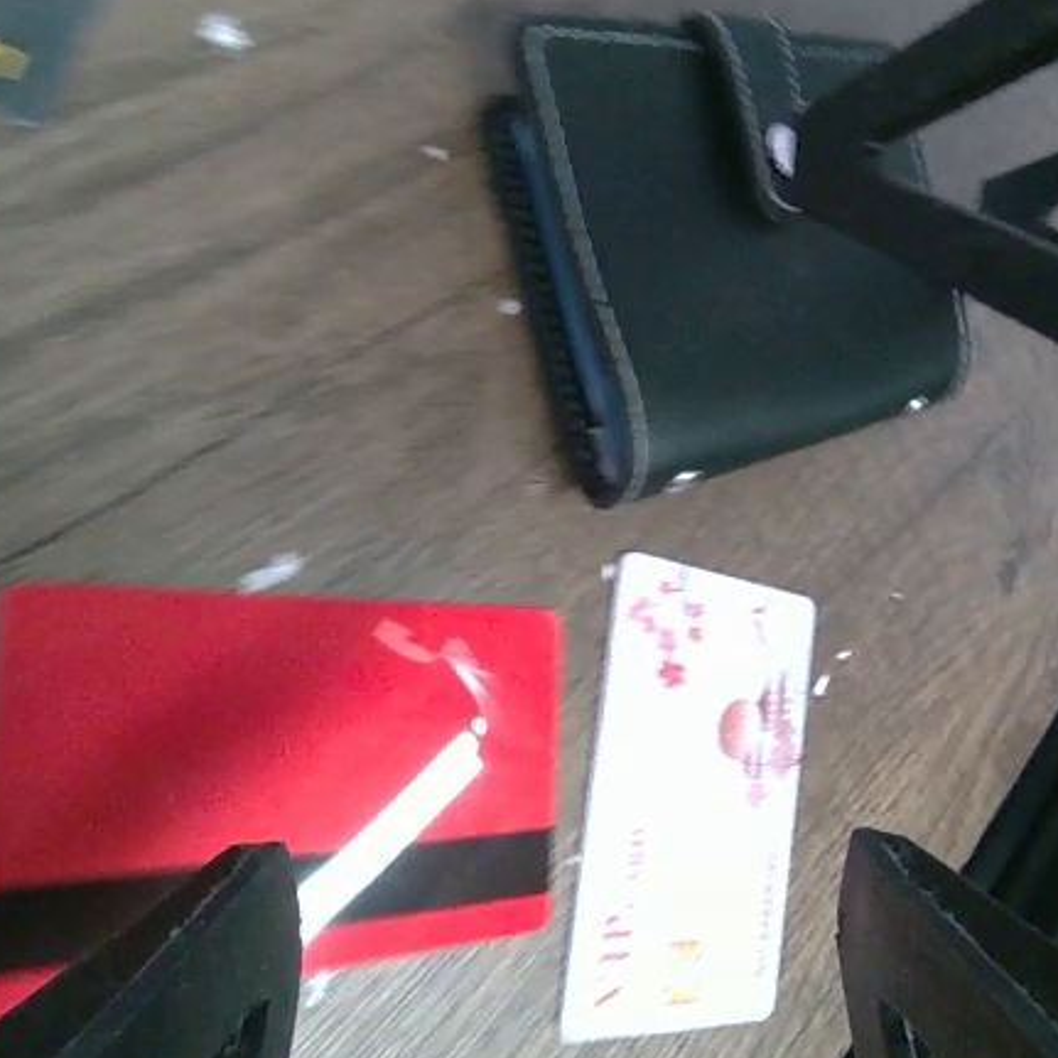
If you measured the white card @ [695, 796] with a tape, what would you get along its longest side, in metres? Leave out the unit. 0.087
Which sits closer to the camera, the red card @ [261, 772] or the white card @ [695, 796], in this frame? red card
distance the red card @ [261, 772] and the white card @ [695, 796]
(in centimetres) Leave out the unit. 8.5
